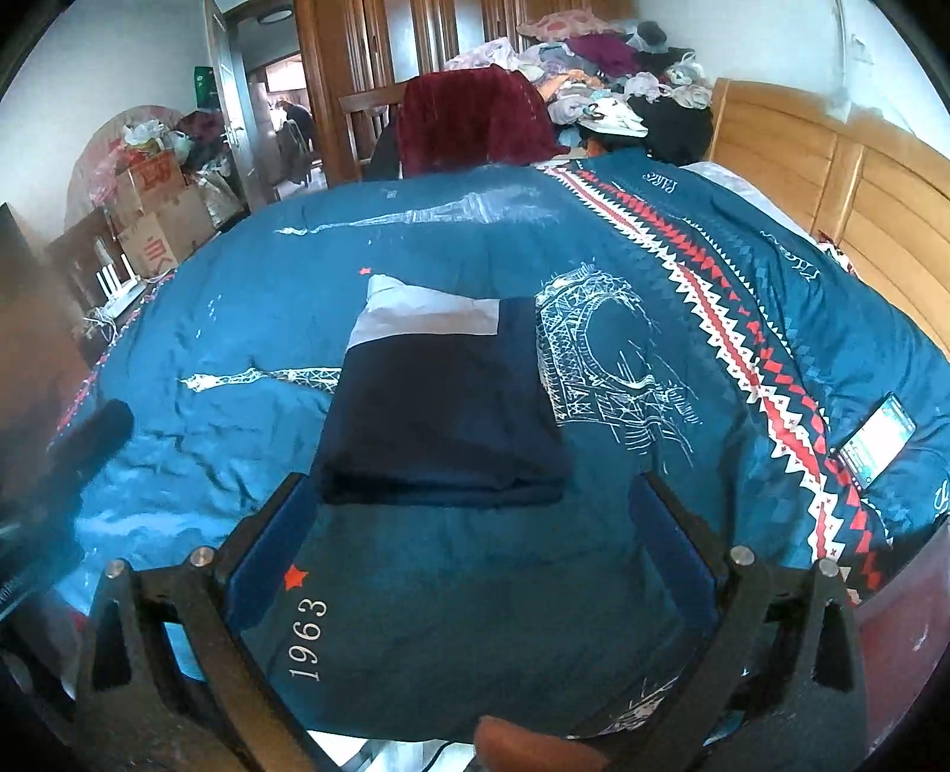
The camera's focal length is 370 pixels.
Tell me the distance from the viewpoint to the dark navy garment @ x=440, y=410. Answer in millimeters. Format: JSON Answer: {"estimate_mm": 377}
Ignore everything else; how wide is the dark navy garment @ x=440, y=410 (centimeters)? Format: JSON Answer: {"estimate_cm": 24.5}
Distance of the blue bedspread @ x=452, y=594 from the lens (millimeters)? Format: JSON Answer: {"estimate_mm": 276}
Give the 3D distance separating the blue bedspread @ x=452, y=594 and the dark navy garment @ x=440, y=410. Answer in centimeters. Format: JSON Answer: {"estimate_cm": 18.4}
